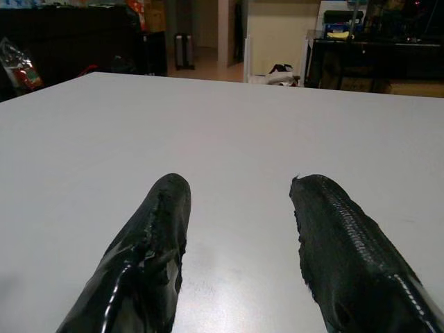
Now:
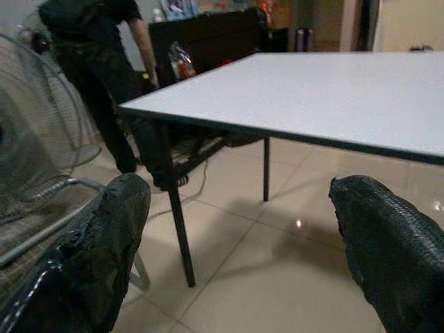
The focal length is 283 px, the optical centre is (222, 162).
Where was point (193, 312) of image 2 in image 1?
out of view
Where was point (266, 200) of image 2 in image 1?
hidden
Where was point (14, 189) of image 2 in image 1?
out of view
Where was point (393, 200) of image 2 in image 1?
on the gripper
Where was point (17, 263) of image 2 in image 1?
out of view
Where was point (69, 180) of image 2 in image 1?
out of view
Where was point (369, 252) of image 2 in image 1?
on the gripper
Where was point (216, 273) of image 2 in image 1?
out of view
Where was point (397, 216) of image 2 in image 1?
on the gripper
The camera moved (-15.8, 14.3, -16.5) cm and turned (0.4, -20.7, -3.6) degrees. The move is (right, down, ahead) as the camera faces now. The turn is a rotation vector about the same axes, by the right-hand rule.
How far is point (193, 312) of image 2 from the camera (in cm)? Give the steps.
Same point in image 1: out of view, so can't triangulate
Depth: about 85.6 cm
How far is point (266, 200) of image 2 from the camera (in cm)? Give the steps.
Same point in image 1: hidden, so can't triangulate
Depth: about 125.1 cm
